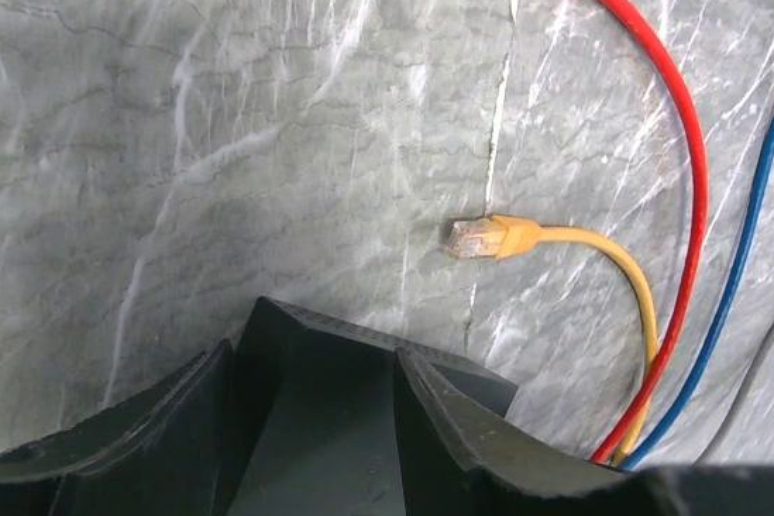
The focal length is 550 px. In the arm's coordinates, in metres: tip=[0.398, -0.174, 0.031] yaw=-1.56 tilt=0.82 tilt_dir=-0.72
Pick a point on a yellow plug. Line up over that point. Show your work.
Yellow plug: at (494, 236)
Spot straight below the gripper: (311, 358)
Error right in the image ~ 0.075 m
Error up in the image ~ 0.024 m
Image right, in the arm's axes = (cos(yaw), sin(yaw)) = (cos(-1.56), sin(-1.56)) = (0.011, -1.000)
Image up, in the arm's axes = (-sin(yaw), cos(yaw)) = (1.000, 0.011)
Move = error right * image right + error up * image up = 0.075 * (0.011, -1.000) + 0.024 * (1.000, 0.011) = (0.025, -0.075) m
New position = tip + move = (0.398, -0.174) + (0.025, -0.075) = (0.423, -0.249) m
Distance to move = sqrt(0.025**2 + (-0.075)**2) = 0.079 m
Lined up before moving (within 0.02 m)? 0.079 >= 0.02, so no
